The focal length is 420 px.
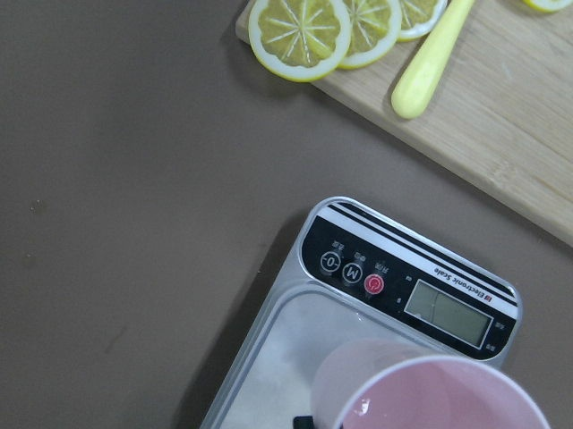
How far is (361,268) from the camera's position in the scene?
0.837 feet

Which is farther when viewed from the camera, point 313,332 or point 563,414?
point 563,414

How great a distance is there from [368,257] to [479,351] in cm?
9.5

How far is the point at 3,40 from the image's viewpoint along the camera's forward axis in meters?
0.24

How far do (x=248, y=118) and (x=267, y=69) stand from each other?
0.110 feet

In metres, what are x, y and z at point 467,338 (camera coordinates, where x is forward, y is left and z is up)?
(0.264, -0.115, -0.077)

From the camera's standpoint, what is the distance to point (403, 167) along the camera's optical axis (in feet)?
0.92

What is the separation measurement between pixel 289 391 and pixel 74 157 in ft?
0.61

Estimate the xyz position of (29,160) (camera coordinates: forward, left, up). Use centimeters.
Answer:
(24.0, 14.9, 3.3)

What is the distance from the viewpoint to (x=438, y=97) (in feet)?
0.89

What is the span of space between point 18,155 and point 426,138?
0.25m

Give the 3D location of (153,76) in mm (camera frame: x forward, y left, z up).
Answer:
(251, 80, 85)

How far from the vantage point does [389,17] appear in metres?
0.26

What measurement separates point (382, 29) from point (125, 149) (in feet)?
0.57

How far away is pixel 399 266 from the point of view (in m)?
0.26

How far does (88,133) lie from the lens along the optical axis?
0.24 m

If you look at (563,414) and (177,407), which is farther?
(563,414)

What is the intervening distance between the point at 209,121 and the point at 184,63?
0.122 feet

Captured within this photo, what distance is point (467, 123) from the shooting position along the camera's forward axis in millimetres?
275

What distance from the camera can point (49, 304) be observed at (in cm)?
24.1

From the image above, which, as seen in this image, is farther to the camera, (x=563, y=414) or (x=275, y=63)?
(x=563, y=414)
